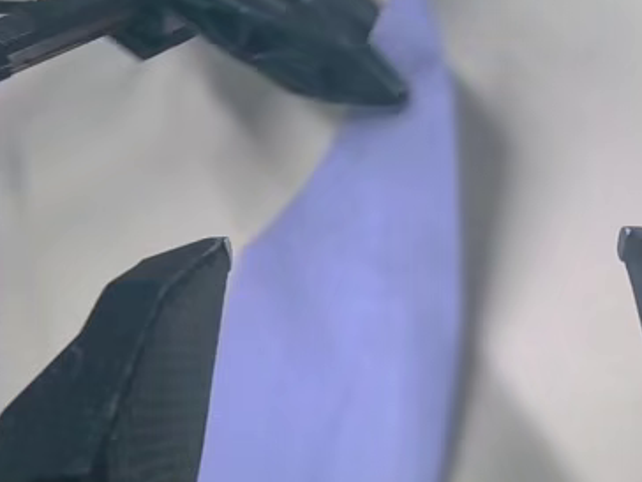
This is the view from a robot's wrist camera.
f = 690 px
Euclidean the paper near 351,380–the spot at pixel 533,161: 2.7 inches.
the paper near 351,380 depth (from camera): 6.5 inches.
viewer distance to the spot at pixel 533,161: 6.6 inches.
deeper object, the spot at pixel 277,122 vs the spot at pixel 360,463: The spot at pixel 277,122.
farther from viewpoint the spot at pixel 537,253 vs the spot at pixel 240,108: The spot at pixel 240,108.
